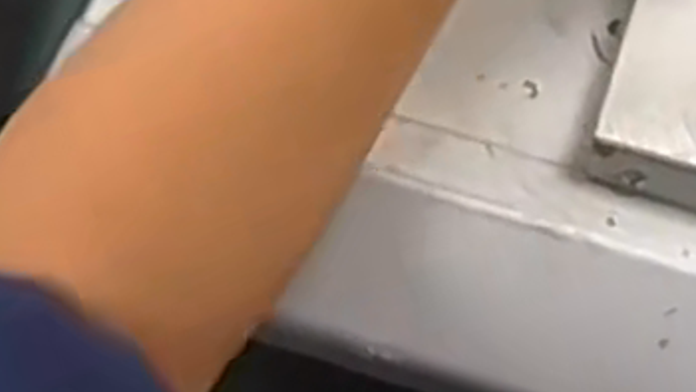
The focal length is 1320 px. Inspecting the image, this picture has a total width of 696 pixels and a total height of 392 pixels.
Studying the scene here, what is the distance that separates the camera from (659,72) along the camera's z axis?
0.394m

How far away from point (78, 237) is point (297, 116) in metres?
0.061

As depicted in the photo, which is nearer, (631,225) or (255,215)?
(255,215)

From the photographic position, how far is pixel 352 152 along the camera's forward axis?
0.349 metres

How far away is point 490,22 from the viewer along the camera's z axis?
16.88 inches

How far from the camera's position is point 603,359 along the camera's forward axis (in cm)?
40.2

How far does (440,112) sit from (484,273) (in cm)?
5.2

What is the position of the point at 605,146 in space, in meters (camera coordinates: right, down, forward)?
(0.076, -0.015, 0.387)

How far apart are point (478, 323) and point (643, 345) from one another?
52 mm

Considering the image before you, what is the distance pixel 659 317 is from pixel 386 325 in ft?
0.278

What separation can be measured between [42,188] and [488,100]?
0.152 metres

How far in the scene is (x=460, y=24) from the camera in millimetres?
427

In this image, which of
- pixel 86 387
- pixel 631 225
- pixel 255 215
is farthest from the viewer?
pixel 631 225

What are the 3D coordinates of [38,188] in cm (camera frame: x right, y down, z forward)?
(-7.3, -0.2, 32.7)

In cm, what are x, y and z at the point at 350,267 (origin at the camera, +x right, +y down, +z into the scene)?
(0.1, 2.2, 41.4)

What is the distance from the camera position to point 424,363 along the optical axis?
0.414m

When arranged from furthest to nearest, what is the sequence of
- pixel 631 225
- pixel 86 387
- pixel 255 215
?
pixel 631 225, pixel 255 215, pixel 86 387

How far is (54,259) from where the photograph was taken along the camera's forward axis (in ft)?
1.070

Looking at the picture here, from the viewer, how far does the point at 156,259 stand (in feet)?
1.097

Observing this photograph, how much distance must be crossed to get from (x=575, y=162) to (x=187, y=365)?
0.450 feet

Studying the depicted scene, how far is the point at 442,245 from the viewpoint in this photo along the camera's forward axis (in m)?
0.414

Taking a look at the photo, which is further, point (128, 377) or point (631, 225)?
point (631, 225)
